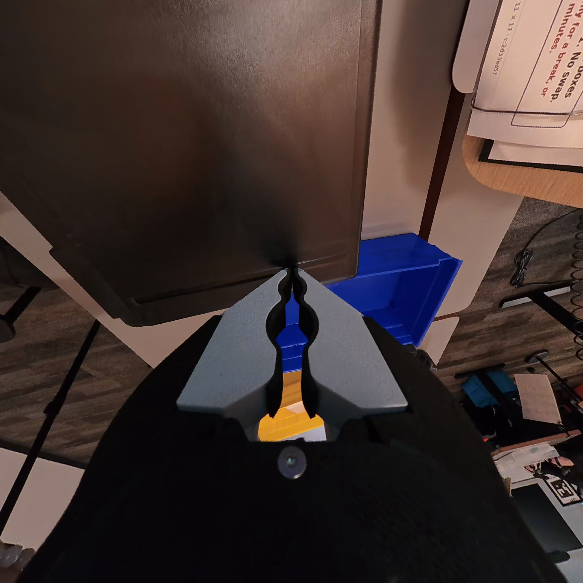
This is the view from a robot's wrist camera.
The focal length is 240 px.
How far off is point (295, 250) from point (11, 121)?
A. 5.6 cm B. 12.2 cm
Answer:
B
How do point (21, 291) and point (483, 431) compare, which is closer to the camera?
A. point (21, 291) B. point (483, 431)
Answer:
A
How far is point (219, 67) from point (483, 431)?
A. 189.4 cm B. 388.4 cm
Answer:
B
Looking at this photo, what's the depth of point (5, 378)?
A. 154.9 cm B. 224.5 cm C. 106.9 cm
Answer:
A
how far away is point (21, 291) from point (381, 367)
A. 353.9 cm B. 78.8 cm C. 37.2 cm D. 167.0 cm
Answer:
D
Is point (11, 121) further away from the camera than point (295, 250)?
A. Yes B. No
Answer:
B
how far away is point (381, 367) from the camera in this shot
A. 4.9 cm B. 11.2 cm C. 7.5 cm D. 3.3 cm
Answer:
C
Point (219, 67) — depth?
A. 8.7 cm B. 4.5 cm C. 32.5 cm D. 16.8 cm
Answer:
A
